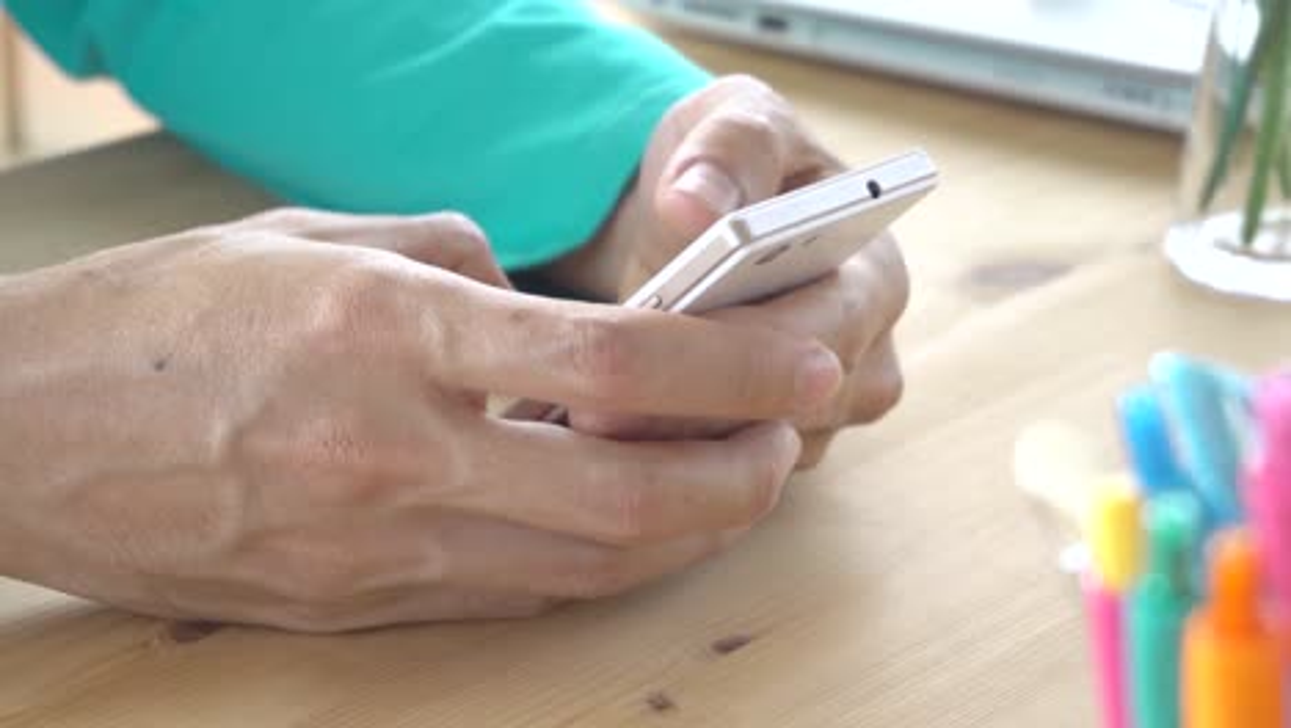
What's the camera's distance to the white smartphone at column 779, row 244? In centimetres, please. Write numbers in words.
Seventy-seven centimetres.

